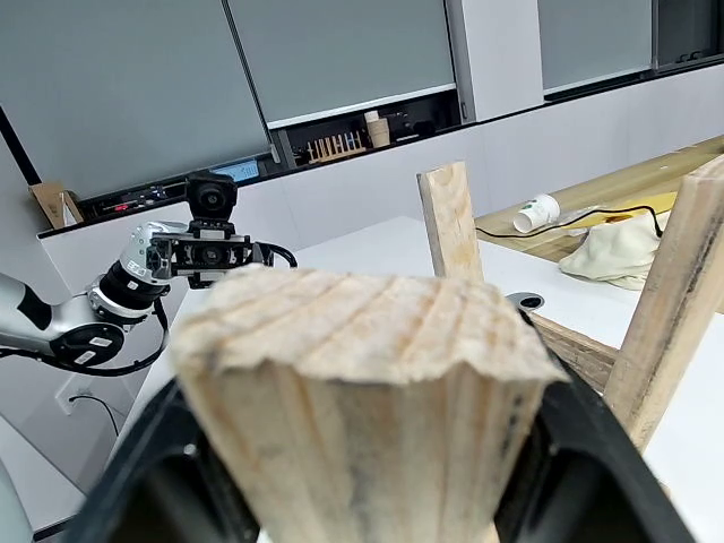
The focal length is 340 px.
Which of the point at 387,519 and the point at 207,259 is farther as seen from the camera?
the point at 207,259

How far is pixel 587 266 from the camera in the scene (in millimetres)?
506

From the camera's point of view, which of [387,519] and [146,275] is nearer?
[387,519]

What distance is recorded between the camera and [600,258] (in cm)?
48.5

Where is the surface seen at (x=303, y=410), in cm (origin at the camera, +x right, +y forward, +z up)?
(-1.0, 5.4, -2.0)

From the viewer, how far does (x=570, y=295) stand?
50.5cm

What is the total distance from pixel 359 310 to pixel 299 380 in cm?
1.7

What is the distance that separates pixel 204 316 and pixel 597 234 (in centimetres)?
58.1

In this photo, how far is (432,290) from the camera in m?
0.069

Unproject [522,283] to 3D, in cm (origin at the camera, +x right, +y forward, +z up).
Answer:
(26.0, 57.8, 0.3)

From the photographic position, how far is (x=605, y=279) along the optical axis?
19.70 inches

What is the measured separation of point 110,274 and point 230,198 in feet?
0.596

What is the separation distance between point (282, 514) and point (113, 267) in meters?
0.446

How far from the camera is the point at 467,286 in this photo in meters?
0.071

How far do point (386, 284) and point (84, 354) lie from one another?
489 mm

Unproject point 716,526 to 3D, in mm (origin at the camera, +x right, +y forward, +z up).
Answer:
(227, 213, -158)

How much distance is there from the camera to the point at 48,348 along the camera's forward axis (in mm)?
392

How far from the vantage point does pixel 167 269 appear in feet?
1.160

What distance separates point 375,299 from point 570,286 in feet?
1.819

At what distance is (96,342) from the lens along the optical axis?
41.3 cm
